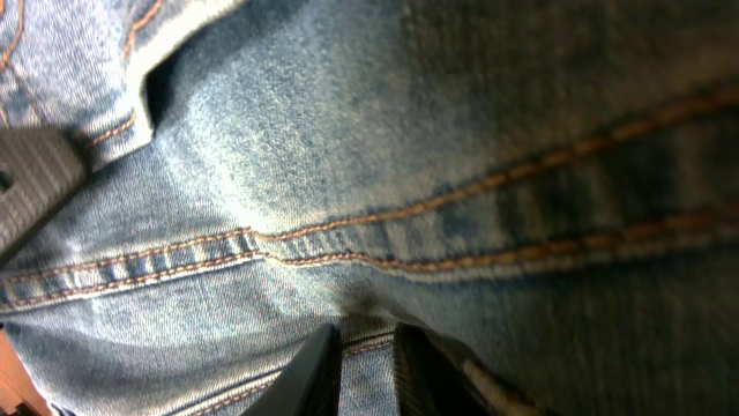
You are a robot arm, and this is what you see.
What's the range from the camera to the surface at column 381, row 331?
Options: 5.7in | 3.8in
3.8in

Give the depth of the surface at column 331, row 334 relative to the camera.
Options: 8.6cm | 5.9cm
8.6cm

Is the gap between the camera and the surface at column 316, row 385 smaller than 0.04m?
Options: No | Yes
No

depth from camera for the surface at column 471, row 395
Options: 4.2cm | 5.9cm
5.9cm

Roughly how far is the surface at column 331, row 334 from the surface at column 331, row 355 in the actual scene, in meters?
0.005m

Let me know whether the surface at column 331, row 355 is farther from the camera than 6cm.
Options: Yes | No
Yes

